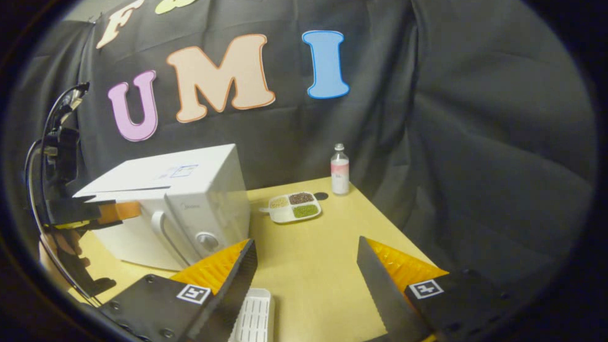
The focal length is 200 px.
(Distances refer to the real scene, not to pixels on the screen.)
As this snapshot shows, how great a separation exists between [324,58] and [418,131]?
51.2 cm

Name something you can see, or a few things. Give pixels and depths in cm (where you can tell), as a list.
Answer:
- small bottle [339,169]: 60.5 cm
- white ridged tray [254,321]
- yellow table [315,266]: 37.4 cm

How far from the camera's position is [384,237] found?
42.5 cm

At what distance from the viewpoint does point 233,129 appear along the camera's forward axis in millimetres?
639

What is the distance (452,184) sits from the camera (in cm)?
60.8

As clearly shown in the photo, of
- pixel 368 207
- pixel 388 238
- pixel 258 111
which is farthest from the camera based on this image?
pixel 258 111

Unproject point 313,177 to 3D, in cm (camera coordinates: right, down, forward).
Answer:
(3.7, 3.0, 78.6)

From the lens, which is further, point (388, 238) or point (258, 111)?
point (258, 111)

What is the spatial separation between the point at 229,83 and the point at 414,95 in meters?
0.731

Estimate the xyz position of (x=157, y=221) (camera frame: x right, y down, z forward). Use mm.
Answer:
(-235, 96, 243)

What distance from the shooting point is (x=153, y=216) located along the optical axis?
0.251 metres

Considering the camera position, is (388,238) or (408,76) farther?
(408,76)

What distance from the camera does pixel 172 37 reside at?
42.6 cm

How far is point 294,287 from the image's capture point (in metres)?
0.323

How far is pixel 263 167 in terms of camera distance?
72.6 cm

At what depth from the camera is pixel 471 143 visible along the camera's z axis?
0.495m

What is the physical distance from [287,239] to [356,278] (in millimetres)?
209

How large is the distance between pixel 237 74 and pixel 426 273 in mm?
697
